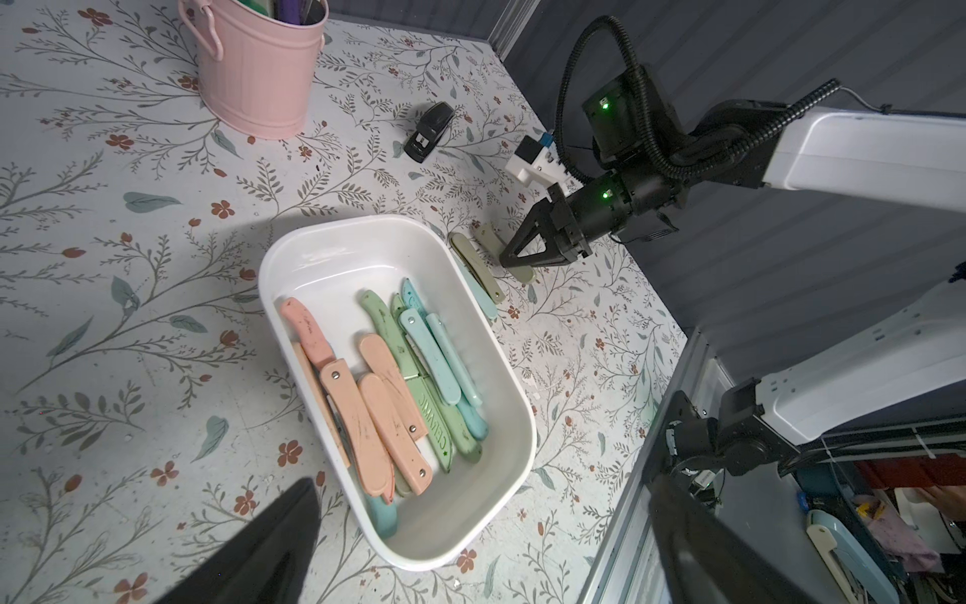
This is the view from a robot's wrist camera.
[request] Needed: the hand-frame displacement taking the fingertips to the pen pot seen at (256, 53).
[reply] left 18.3 cm, up 13.3 cm and forward 26.6 cm
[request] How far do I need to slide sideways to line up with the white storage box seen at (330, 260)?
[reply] left 13.7 cm
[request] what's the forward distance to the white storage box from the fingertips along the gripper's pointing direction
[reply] approximately 22.4 cm
